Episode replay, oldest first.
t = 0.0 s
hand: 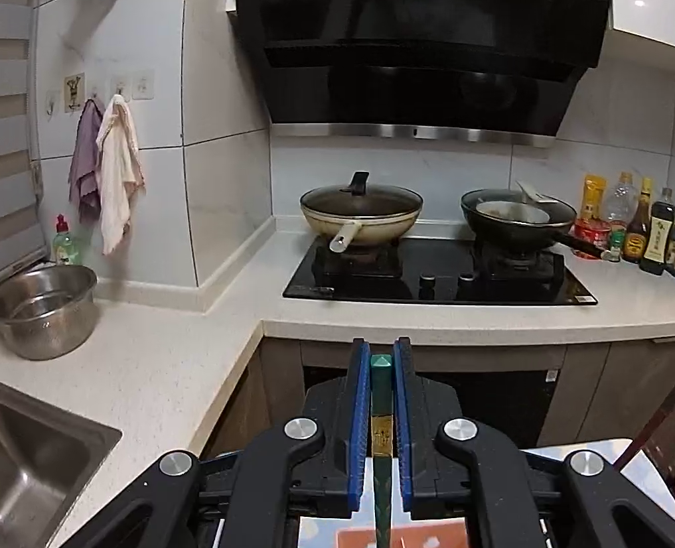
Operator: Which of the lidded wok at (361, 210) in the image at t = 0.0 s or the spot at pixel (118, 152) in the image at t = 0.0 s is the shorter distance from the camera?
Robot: The spot at pixel (118, 152) in the image at t = 0.0 s
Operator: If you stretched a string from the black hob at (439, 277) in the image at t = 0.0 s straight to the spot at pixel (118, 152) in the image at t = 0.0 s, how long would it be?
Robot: 80.3 centimeters
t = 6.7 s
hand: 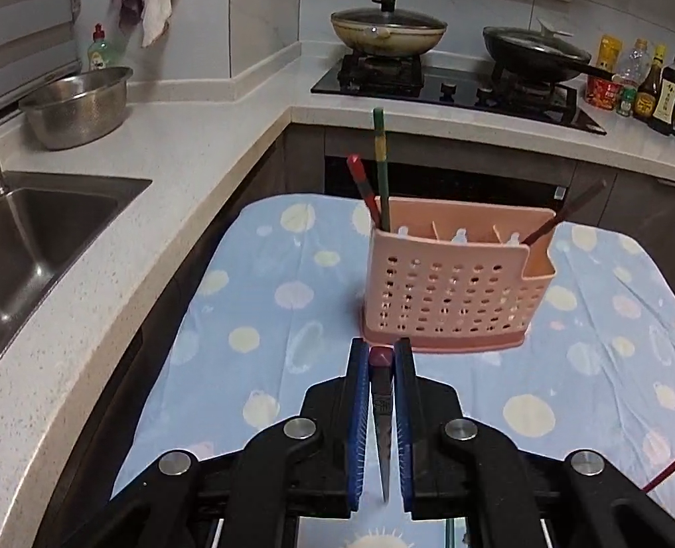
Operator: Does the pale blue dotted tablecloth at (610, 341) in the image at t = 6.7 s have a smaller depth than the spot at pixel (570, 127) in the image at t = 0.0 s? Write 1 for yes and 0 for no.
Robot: 1
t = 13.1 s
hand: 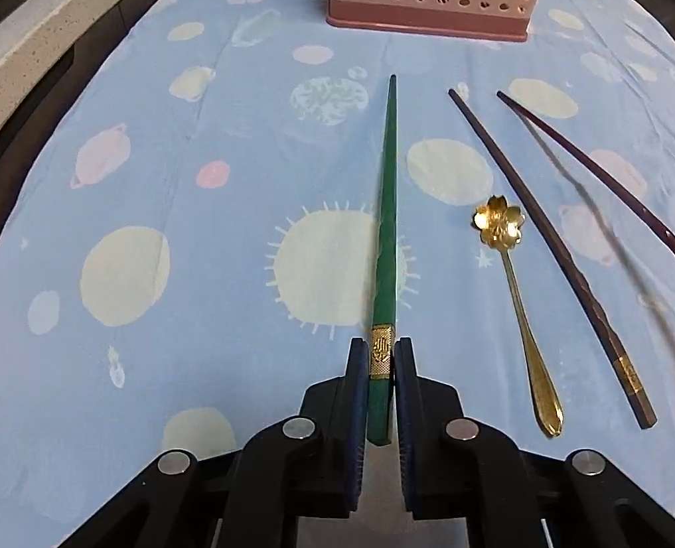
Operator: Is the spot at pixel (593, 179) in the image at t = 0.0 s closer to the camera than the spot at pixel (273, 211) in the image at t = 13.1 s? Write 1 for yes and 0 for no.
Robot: 0
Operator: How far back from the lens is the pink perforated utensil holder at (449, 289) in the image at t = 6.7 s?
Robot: 36.3 centimeters
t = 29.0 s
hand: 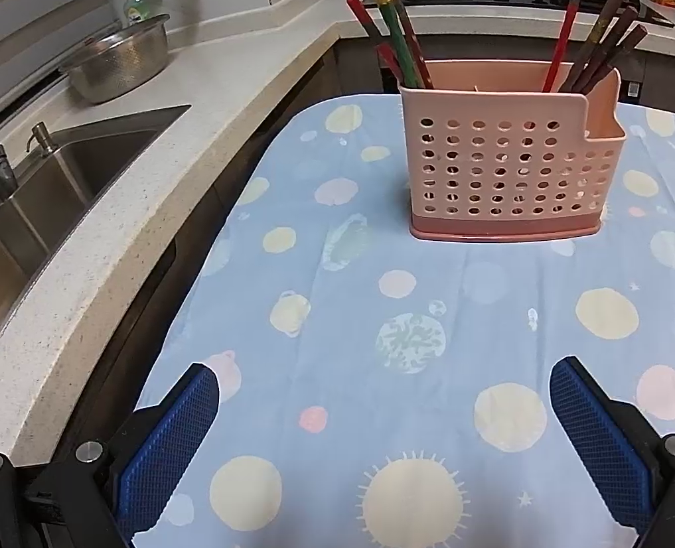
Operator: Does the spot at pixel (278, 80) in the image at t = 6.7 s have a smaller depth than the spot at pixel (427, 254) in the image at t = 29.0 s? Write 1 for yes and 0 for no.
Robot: 0
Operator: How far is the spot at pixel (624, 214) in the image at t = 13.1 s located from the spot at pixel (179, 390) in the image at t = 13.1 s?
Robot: 25.8 centimeters
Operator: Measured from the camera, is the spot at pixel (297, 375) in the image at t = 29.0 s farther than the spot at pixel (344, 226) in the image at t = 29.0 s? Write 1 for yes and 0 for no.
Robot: 0
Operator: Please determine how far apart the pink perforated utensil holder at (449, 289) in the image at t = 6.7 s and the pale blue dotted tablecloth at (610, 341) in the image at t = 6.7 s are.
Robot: 24.9 centimeters
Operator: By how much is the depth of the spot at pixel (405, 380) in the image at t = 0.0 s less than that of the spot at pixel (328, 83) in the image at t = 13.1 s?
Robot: 14.8 centimeters
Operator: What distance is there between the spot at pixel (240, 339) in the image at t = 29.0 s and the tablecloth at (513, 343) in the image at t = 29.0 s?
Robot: 21.1 centimeters
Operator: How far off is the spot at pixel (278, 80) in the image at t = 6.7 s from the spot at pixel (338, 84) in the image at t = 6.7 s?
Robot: 16.9 centimeters
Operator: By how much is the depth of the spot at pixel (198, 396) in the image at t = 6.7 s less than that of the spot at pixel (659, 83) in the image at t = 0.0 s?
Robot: 62.3 centimeters
